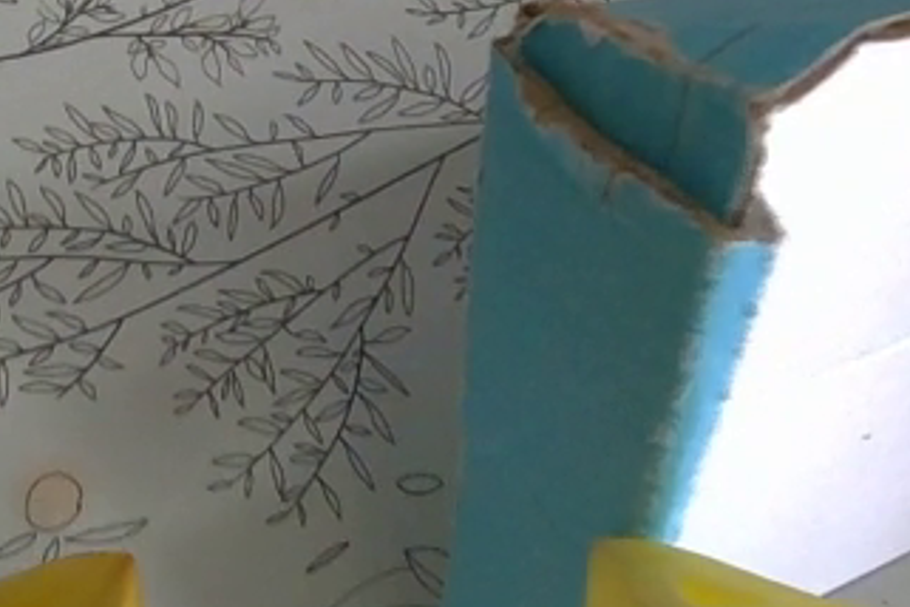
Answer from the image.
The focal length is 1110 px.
Would taping a card over the left half of the image leave the paper box at (755, 236) mostly uncovered? -> yes
Rotate the picture 90 degrees anticlockwise: which edge, top or bottom, is the paper box at (755, 236) now closer to? -> top
